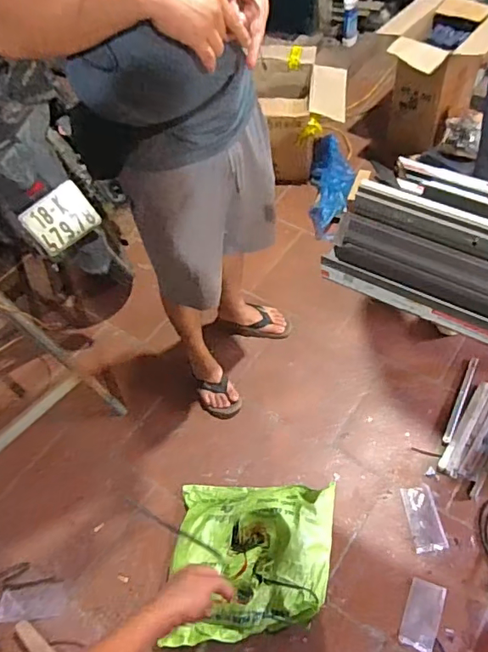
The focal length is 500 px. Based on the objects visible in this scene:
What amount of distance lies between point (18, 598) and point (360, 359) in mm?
1288

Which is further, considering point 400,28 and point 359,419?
point 400,28

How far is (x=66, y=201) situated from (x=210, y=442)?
33.65 inches

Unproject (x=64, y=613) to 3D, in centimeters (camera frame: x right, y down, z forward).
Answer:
(-50.0, 79.9, 133.9)

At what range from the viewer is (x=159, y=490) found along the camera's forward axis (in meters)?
1.510

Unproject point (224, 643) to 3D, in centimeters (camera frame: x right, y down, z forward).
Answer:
(-5.2, 82.3, 121.1)

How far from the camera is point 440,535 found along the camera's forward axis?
132.7 centimetres

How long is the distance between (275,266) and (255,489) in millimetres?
980

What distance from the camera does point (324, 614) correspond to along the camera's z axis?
1.237 meters

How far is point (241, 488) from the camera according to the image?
1.481 metres

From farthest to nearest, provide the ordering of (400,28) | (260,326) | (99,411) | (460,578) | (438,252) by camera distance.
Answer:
1. (400,28)
2. (260,326)
3. (99,411)
4. (460,578)
5. (438,252)

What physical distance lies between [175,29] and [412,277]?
20.20 inches

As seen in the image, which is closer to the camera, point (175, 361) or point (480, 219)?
point (480, 219)

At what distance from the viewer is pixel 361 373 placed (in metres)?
1.704

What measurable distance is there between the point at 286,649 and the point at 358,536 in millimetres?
362

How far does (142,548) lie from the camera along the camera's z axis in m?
1.412

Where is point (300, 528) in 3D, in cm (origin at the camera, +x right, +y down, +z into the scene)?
(15.6, 55.3, 129.9)

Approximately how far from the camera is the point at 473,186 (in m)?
0.824

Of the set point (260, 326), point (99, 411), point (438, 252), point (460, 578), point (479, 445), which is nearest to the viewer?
point (438, 252)

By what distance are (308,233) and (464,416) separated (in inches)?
39.88

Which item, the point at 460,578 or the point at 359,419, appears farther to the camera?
the point at 359,419

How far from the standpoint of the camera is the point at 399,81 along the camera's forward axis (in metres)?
2.132

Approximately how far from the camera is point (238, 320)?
1.832m
